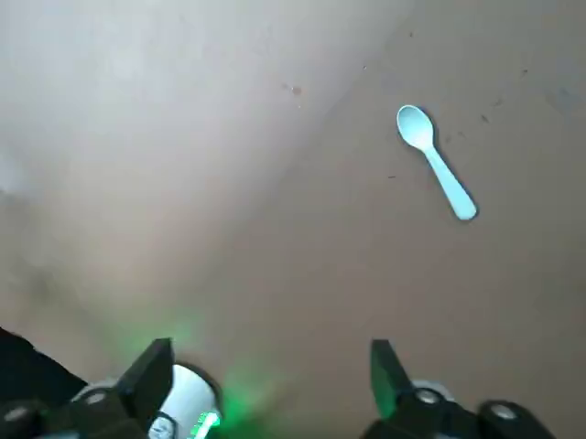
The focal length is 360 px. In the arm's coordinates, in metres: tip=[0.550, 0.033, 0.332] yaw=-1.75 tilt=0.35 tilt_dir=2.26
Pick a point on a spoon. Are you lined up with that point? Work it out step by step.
Spoon: pixel (416, 127)
Spot straight below the gripper: (347, 169)
Offset right in the image: about 0.078 m
Offset up in the image: about 0.054 m
Image right, in the arm's axes = (cos(yaw), sin(yaw)) = (cos(-1.75), sin(-1.75)) = (-0.178, -0.984)
Image up, in the arm's axes = (-sin(yaw), cos(yaw)) = (0.984, -0.178)
Move = offset right * image right + offset up * image up = 0.078 * (-0.178, -0.984) + 0.054 * (0.984, -0.178) = (0.039, -0.086) m
Goal = tip + move = (0.550, 0.033) + (0.039, -0.086) = (0.589, -0.053) m
Length of the move = sqrt(0.039^2 + (-0.086)^2) = 0.094 m
Lined up (within 0.02 m)? 0.094 >= 0.02, so no
